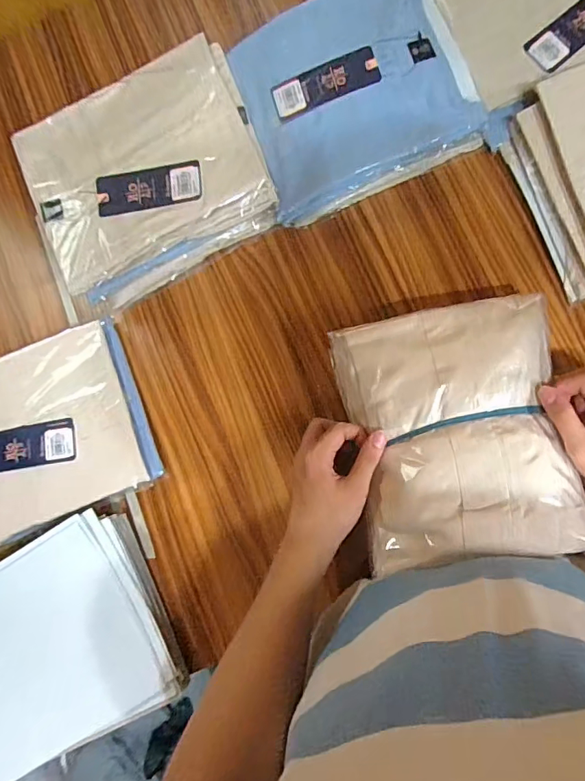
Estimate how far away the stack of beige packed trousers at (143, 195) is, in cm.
56.7
